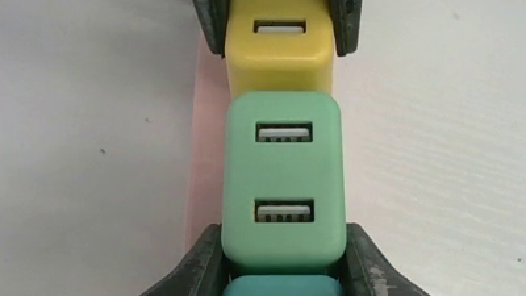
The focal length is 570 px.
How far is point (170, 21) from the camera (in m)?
0.245
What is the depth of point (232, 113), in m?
0.126
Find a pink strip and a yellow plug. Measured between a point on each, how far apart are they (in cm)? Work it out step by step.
Pink strip: at (211, 78), depth ≈ 18.8 cm
Yellow plug: at (280, 24), depth ≈ 13.6 cm
Difference in the image plane ≈ 2.5 cm
Depth difference = 18.8 − 13.6 = 5.2 cm
Straight-line distance = √(difference in the image plane² + depth difference²) = √(2.5² + 5.2²) = 5.8 cm
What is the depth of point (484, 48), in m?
0.249
